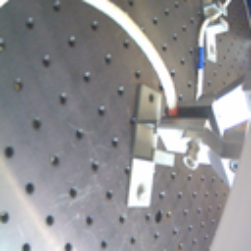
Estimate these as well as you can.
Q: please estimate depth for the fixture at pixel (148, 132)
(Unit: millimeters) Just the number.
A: 206
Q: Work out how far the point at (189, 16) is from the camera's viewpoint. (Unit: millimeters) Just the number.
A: 264
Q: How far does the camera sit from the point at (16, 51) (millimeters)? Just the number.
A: 132
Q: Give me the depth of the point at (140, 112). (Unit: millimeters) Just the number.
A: 200
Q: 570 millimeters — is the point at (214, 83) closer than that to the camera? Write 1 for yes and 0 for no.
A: 1
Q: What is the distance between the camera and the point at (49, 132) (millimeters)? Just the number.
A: 148
